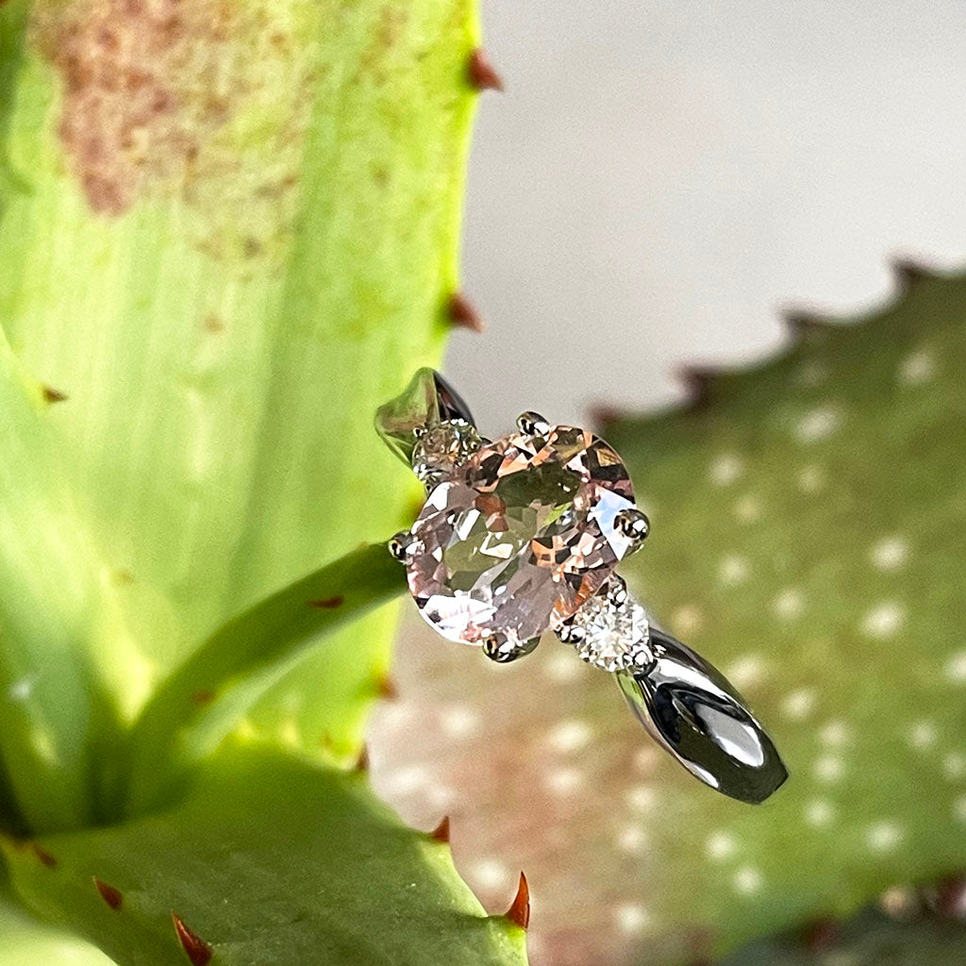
Looking at the green succulent leaf seen at column 247, row 667, how wide is it?
=> Roughly 0.3 centimeters.
For the log: distance between the reddish leaf thorn seen at column 521, row 906 and the green succulent leaf seen at column 247, row 667?
=> Roughly 1.4 centimeters.
